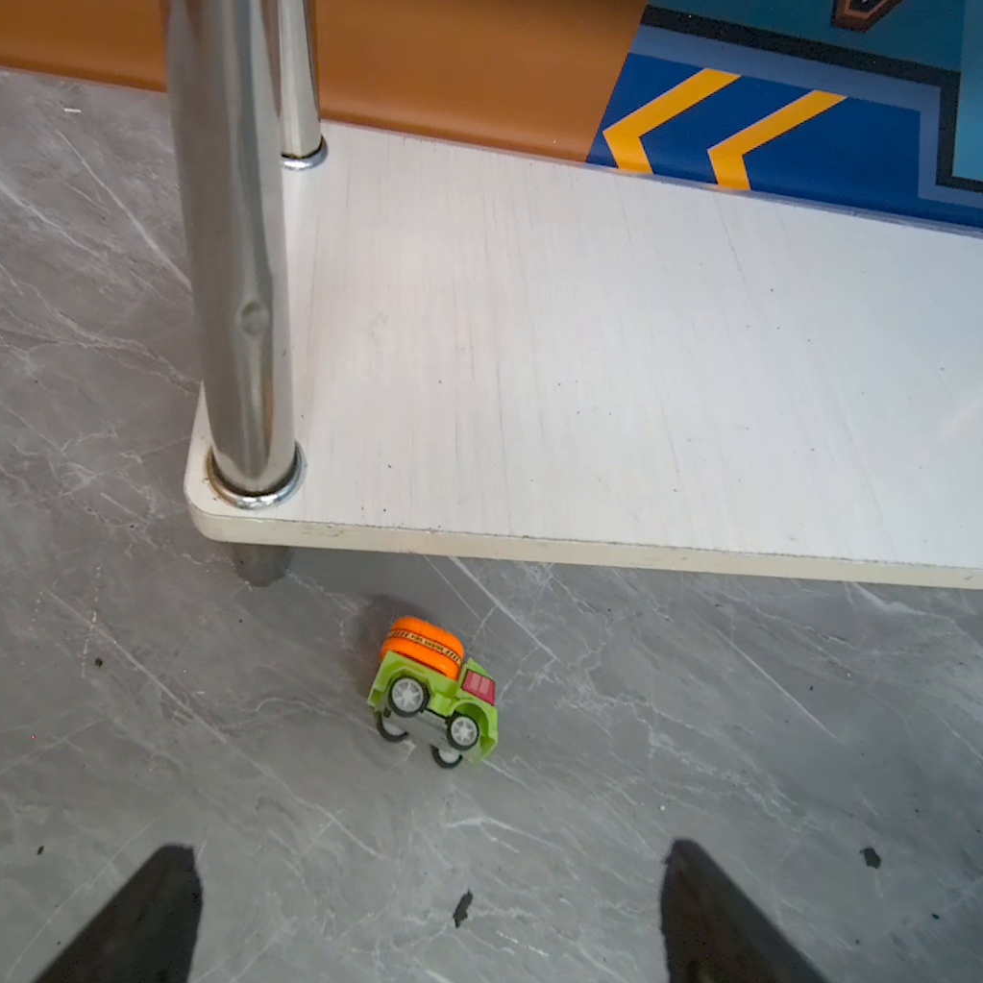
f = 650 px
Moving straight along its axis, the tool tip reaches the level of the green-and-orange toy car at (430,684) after 12 centimetres.
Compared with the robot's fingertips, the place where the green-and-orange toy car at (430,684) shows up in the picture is higher.
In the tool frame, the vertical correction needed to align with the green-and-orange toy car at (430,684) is 7 centimetres down.
